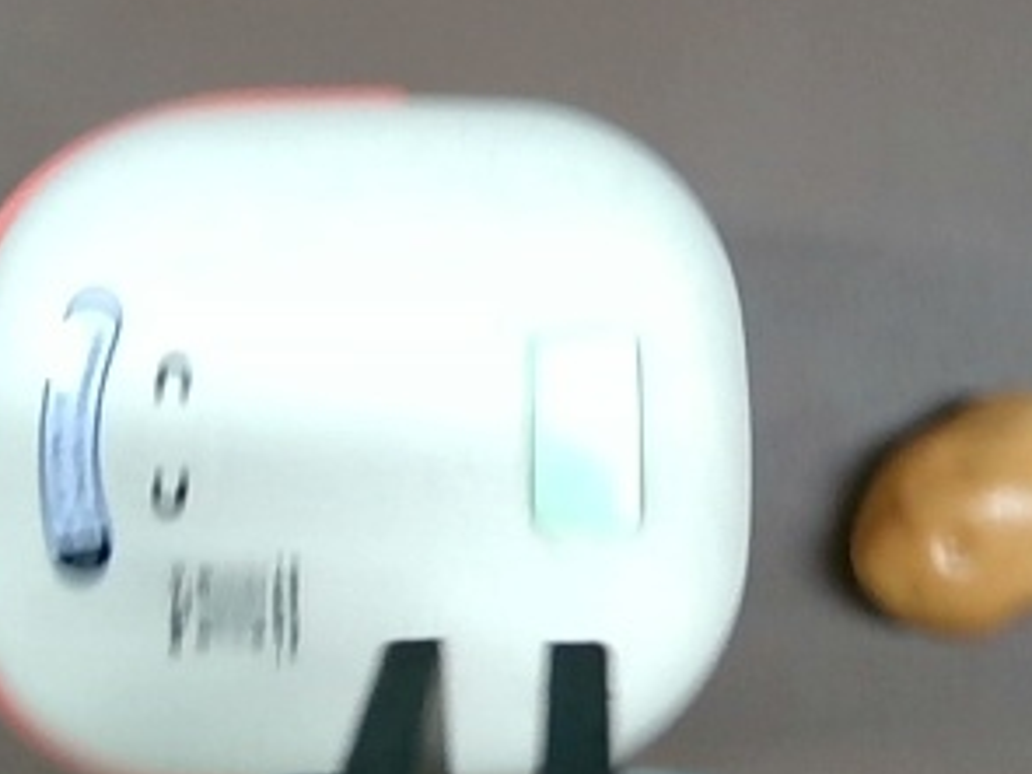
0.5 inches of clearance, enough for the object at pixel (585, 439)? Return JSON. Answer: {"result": false}
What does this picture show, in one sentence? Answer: A wrist-camera view of a white rounded appliance and a brown potato-like object on a grey-brown surface, with two dark gripper fingers at the bottom.
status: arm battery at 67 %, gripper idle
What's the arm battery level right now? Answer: The arm battery is at 67 %.
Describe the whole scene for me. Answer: A white rounded appliance with reddish edging fills much of the view, with a bluish curved piece, some dark markings and a rectangular panel on top. To its right, a shiny brown potato-like object sits on a grey-brown surface, partly cut off by the frame. Two dark gripper fingers come in from the bottom edge.
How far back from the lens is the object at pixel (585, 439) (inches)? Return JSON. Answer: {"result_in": 12.2}
